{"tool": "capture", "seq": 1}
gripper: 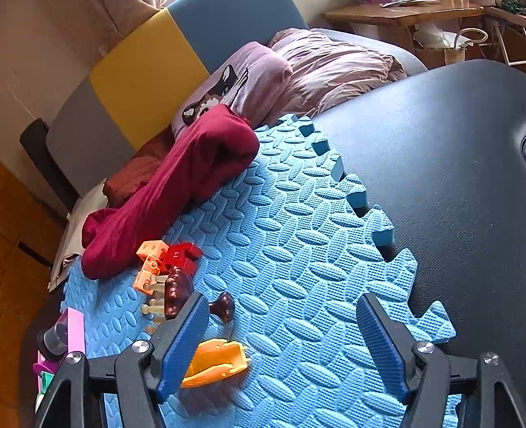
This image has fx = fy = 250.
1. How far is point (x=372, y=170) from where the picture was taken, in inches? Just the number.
8.9
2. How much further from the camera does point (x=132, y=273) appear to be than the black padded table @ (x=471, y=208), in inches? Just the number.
5.4
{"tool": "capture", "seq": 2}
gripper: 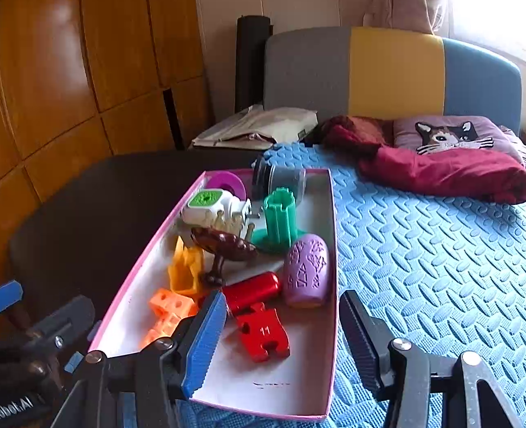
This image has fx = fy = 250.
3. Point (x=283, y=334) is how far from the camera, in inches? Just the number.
6.5
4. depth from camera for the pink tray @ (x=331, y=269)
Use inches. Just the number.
7.9
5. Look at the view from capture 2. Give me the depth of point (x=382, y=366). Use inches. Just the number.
2.4
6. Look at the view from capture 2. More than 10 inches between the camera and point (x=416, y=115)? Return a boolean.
true
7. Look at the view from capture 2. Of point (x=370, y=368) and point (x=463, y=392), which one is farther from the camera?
point (x=370, y=368)
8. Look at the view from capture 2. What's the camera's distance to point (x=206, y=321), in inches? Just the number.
3.6
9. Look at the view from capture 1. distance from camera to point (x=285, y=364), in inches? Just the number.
5.8
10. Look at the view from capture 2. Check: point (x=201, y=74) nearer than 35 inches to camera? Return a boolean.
false
